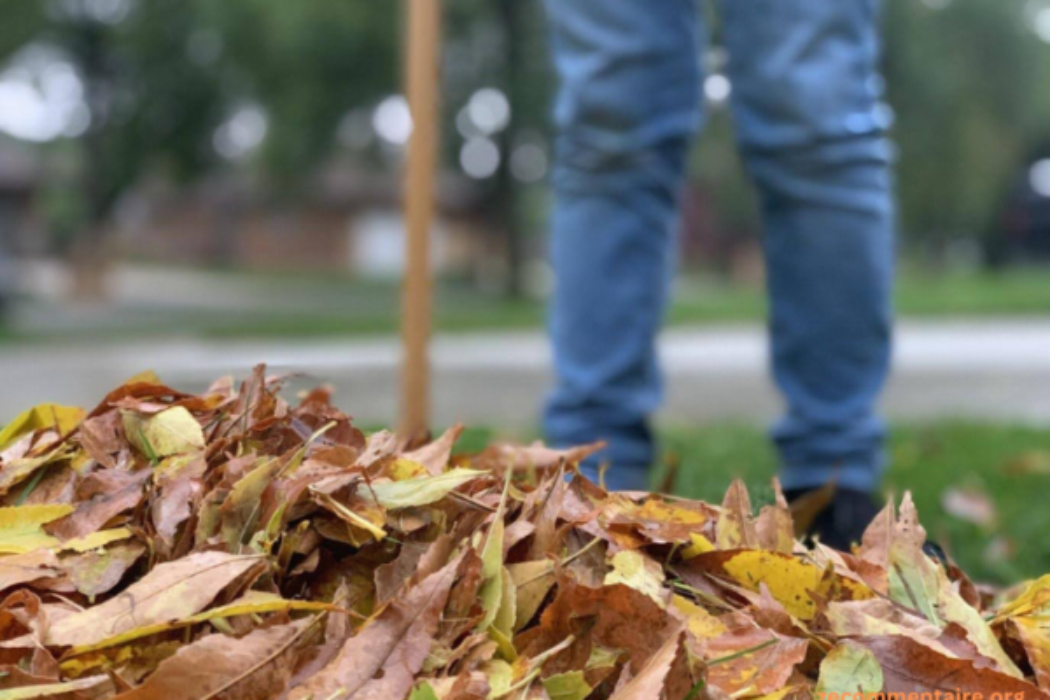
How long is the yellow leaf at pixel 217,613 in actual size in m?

0.119 m.

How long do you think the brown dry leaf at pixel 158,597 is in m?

0.099 m.

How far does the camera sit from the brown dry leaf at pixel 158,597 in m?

0.748 m.

